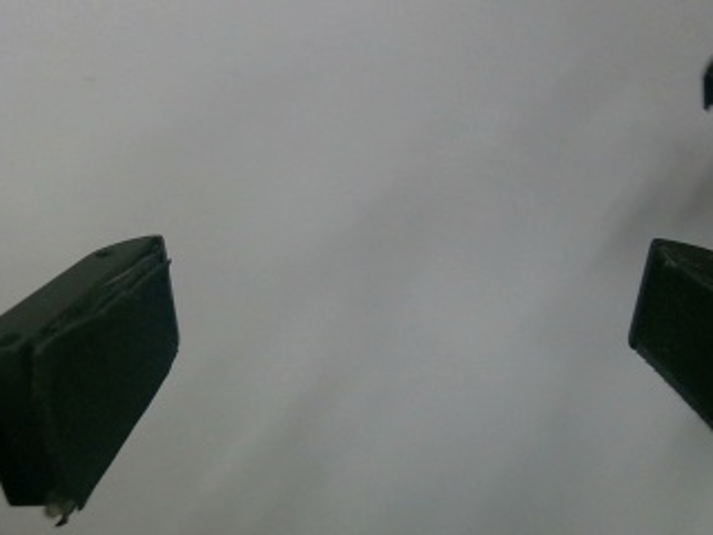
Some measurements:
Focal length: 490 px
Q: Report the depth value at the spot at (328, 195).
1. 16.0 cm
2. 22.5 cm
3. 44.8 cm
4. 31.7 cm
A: 2
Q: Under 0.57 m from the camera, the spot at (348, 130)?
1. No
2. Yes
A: 2
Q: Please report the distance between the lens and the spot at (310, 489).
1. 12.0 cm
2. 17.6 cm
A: 2
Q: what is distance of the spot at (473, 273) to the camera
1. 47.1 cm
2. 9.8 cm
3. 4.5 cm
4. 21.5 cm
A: 4
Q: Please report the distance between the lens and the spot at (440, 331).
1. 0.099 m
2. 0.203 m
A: 2
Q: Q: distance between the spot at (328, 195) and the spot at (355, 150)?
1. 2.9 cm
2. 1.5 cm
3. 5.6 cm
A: 1
